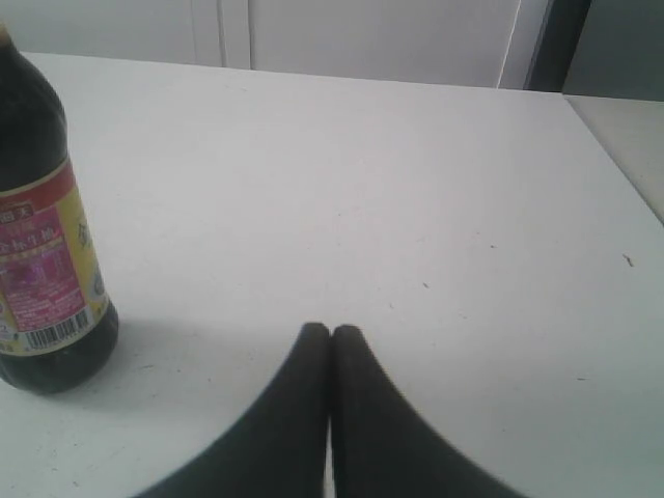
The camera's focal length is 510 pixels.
Query: I need to line up with the bottle @ (42, 259). How far sideways? Give it in inches. Use signs: + is left.
Result: 5.0
Query: The bottle @ (42, 259) is how far from the camera? Give it in inches.
Result: 9.1
